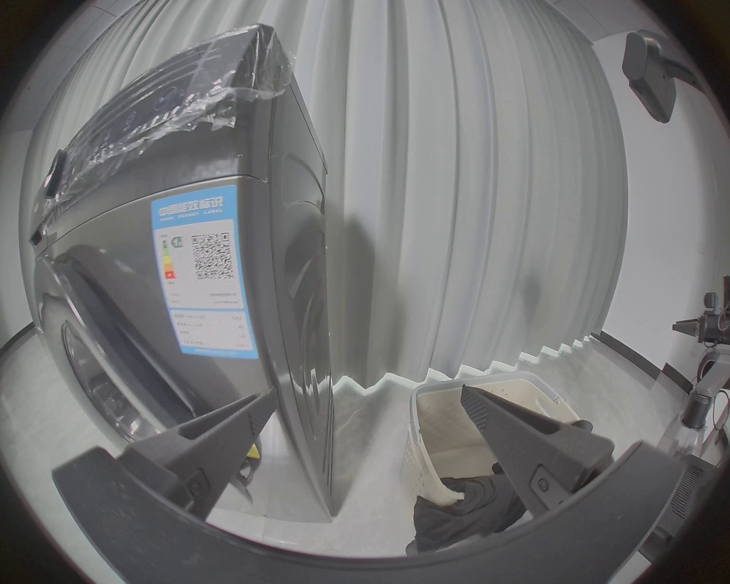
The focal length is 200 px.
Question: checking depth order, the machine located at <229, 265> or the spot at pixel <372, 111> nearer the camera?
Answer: machine located at <229, 265>

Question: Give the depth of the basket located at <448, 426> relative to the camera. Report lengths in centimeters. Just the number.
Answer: 47.5

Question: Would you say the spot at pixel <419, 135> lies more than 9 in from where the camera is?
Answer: Yes.

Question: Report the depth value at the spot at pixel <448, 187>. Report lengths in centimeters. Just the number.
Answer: 57.9

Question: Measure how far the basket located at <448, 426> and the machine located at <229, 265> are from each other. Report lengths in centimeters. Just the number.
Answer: 63.5

